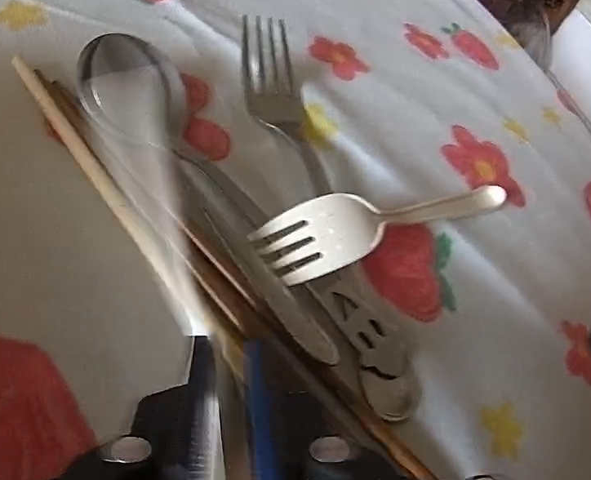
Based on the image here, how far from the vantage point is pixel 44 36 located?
18.4 cm

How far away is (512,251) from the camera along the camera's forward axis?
0.231 metres

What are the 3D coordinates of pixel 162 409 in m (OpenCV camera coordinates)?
(-0.025, 0.033, 0.092)

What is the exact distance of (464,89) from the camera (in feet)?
0.985

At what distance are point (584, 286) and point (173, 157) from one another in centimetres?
22.4

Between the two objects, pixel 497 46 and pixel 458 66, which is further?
pixel 497 46

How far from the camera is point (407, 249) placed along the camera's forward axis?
20.1cm

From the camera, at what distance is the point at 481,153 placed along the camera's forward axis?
0.266 meters

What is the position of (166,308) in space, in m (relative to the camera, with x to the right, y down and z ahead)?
(-0.038, 0.021, 0.146)

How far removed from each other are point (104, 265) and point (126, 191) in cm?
2.8

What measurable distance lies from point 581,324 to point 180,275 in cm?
20.2

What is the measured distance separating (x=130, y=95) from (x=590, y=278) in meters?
0.256

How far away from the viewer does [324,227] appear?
16.4cm

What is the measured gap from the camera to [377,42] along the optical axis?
0.287 m

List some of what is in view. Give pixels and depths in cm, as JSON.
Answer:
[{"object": "steel fork", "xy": [271, 82], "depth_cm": 22.1}, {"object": "steel spoon", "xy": [130, 82], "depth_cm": 17.1}, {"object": "cream plastic fork", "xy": [338, 231], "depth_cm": 16.4}]

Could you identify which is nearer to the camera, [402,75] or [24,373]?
[24,373]

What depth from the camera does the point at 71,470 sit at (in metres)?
0.070

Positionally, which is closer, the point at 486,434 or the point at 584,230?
the point at 486,434
